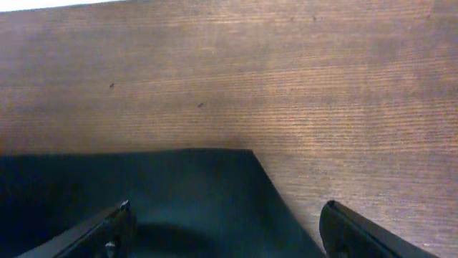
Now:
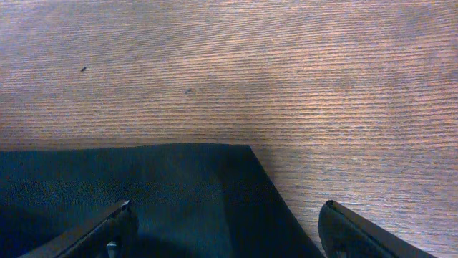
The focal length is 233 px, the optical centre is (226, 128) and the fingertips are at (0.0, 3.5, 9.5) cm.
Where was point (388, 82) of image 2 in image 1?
[364, 99]
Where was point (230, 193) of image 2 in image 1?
[235, 188]
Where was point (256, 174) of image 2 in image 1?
[257, 174]
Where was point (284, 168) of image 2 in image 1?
[280, 168]
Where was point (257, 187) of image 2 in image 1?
[258, 184]
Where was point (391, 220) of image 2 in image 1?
[365, 210]
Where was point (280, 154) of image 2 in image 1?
[276, 157]
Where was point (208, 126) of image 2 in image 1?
[217, 134]
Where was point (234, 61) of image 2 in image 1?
[239, 81]
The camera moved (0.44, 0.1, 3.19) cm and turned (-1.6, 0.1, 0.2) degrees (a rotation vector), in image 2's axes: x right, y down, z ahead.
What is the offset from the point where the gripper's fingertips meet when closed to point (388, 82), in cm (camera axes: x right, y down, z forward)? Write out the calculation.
Match in image 1: (364, 99)
Lens distortion: small
Without the rotation = (364, 99) rotated by (1.6, -0.1, -0.2) degrees = (364, 92)
Parallax in x = 364 − 388 = -24 px
Pixels from centre = 364 − 226 = 138 px
Depth = (focal length × move right − pixels from centre × move ahead) / parallax = (233 × 0.44 − 138 × 3.19) / (-24) = (102.52 − 440.22) / (-24) = -337.7 / (-24) = 14.1 cm
Right of the camera ≈ 10.0 cm
Down from the camera ≈ -2.8 cm
Offset = (right, down, depth) − fingertips = (10.0, -2.8, 14.1) − (0.0, 3.5, 9.5) = (10.0, -6.3, 4.6) cm
Would closing now pinch that exact spot? no
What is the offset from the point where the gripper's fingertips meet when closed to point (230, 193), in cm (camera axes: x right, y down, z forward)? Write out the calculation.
Match in image 1: (235, 188)
Lens distortion: small
Without the rotation = (235, 188) rotated by (1.6, -0.1, -0.2) degrees = (235, 181)
Parallax in y = 181 − 193 = -12 px
Pixels from centre = 181 − 128 = 53 px
Depth = (focal length × move down − pixels from centre × move ahead) / parallax = (233 × 0.1 − 53 × 3.19) / (-12) = (23.3 − 169.07) / (-12) = -145.77 / (-12) = 12.1 cm
Right of the camera = (x − centre x) × depth / focal length = (230 − 226) × 12.1 / 233 = 0.2 cm
Down from the camera = (y − centre y) × depth / focal length = (193 − 128) × 12.1 / 233 = 3.4 cm
Offset = (right, down, depth) − fingertips = (0.2, 3.4, 12.1) − (0.0, 3.5, 9.5) = (0.2, -0.1, 2.6) cm
Would closing now pinch that exact spot? no
